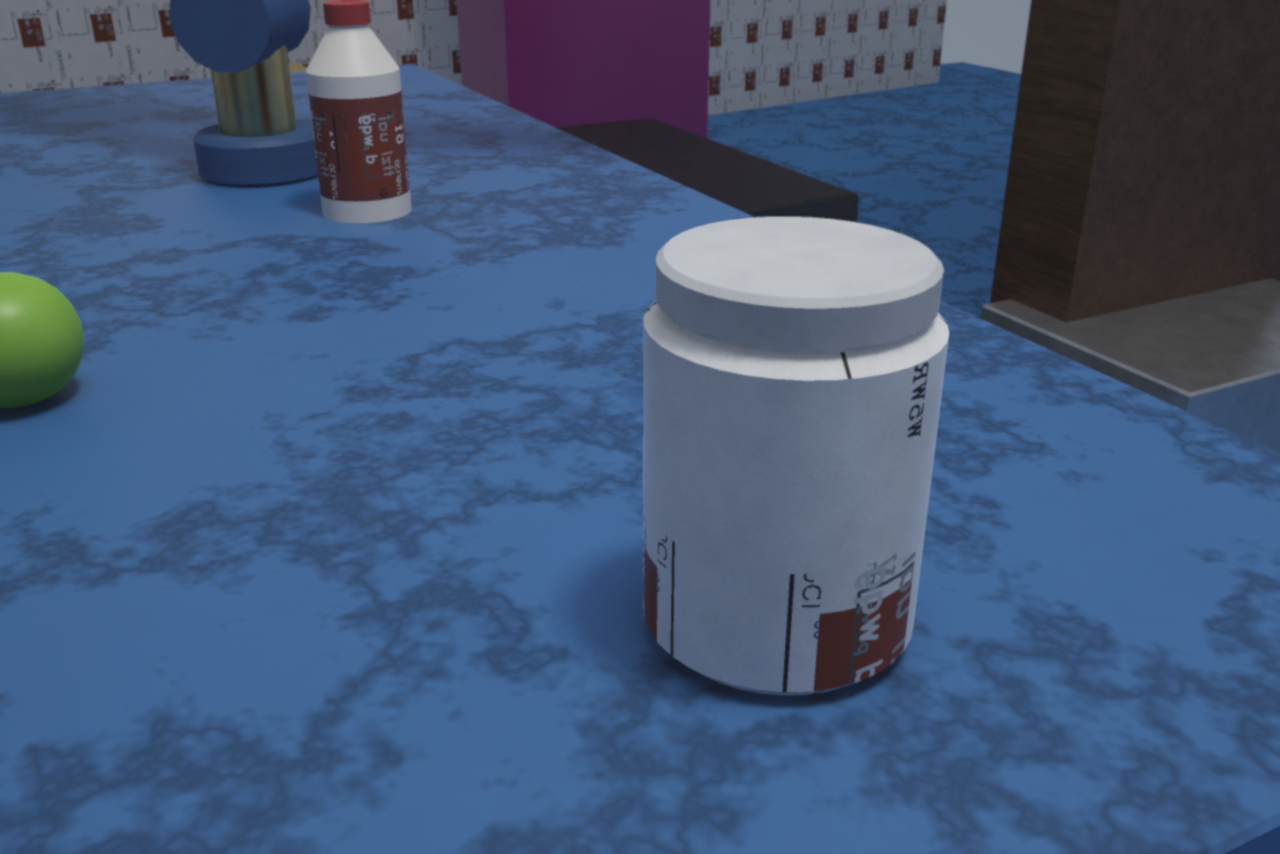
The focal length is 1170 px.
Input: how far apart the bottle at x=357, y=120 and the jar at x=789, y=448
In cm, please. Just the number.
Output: 56.4
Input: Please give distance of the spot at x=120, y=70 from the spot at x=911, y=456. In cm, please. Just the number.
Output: 384.7
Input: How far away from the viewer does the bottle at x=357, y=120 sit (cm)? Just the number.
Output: 77.6
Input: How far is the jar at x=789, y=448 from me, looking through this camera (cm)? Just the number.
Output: 30.5
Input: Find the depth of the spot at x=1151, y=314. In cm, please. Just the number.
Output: 181.4
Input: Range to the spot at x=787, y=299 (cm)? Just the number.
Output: 29.3
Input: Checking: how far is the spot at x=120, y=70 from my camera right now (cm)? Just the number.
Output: 360.1
